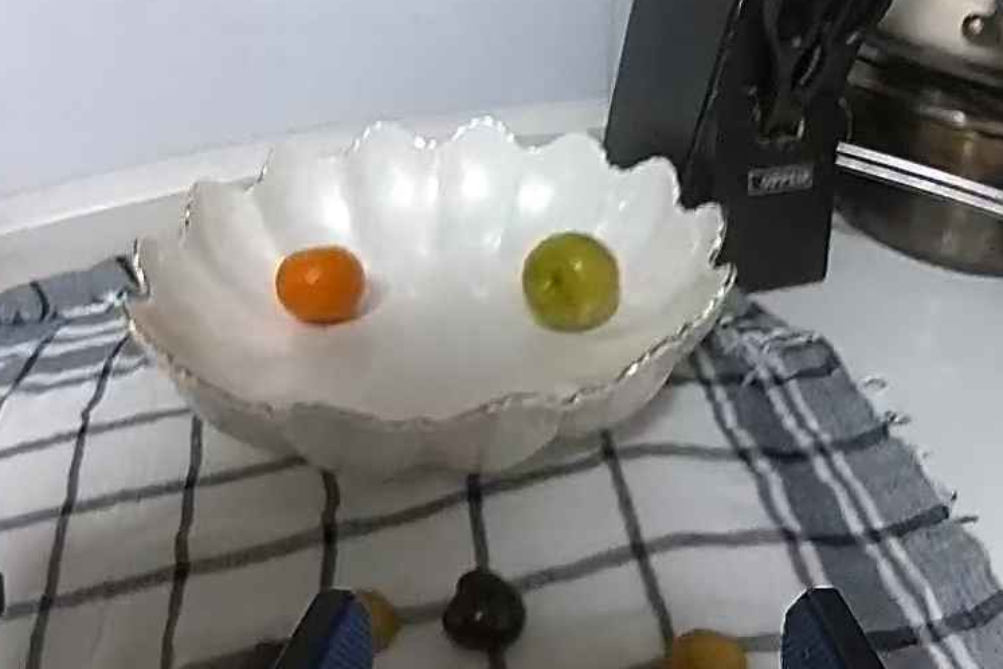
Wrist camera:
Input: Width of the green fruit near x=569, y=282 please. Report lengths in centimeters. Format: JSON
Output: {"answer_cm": 4.8}
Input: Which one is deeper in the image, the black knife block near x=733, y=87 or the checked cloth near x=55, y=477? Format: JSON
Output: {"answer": "black knife block"}
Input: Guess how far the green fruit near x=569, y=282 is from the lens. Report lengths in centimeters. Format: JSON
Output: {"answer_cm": 39.7}
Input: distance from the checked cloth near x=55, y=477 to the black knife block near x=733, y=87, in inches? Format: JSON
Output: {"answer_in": 15.2}
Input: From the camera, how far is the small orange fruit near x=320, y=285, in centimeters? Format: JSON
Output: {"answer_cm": 39.9}
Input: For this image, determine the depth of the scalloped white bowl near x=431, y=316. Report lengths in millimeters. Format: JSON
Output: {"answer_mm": 432}
